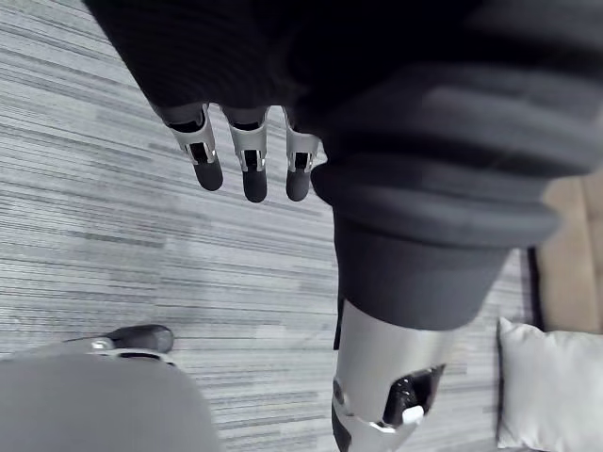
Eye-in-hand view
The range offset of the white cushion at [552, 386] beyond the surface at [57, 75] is 357 mm.
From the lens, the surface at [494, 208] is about 55 mm away.
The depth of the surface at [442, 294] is 62 mm.
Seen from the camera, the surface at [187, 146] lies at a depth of 140 mm.
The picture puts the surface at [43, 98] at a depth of 496 mm.
